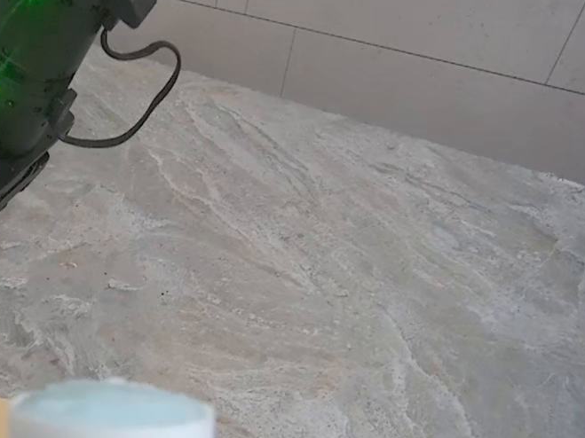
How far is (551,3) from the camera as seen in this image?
2.102 feet

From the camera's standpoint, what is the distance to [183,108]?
24.39 inches

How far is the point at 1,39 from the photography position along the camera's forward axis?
0.249 m

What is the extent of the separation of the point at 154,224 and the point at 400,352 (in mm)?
191

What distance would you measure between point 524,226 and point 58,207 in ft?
1.210

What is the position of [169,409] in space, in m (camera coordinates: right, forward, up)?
(-0.014, 0.066, -0.020)

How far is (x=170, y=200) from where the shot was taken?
0.489 m

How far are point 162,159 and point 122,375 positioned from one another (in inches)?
9.56

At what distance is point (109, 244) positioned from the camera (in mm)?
430

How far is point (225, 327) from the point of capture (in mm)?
390

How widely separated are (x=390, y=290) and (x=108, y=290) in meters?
0.196

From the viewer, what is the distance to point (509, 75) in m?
0.674

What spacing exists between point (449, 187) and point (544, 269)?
103mm

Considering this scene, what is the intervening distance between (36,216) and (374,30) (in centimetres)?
40.7

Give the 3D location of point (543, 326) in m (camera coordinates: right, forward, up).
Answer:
(0.153, 0.463, -0.070)

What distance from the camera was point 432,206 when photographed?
1.824 ft

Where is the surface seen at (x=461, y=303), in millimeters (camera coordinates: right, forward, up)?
(105, 463, -57)

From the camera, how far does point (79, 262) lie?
40.6 cm
